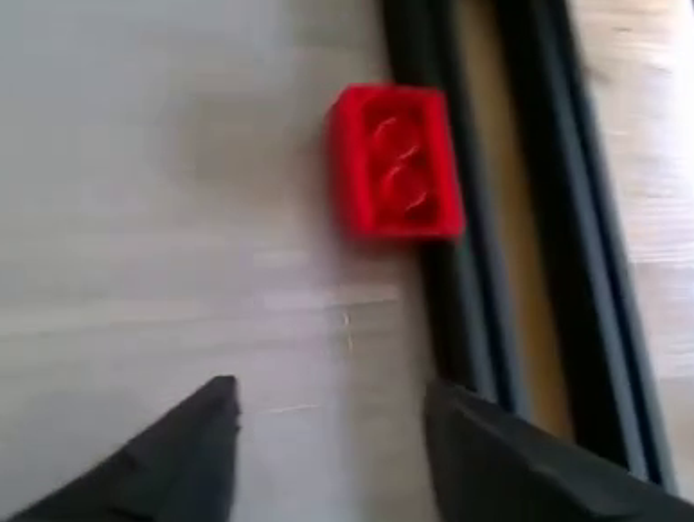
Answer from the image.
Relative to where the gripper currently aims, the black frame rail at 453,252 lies 0.048 m to the right and 0.003 m up.
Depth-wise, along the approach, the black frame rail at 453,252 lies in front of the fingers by 0.093 m.
